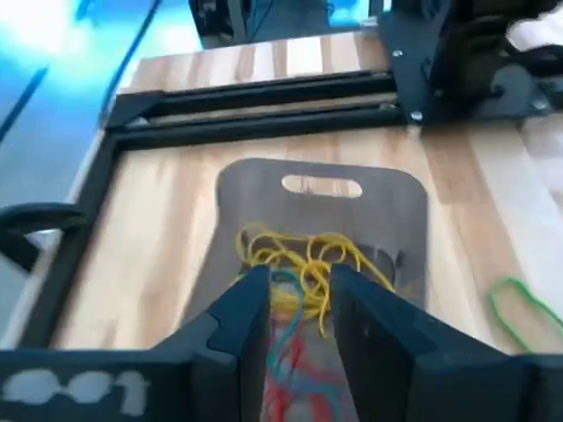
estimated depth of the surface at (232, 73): 18.7 inches
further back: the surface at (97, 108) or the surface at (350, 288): the surface at (97, 108)
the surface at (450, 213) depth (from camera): 12.5 inches
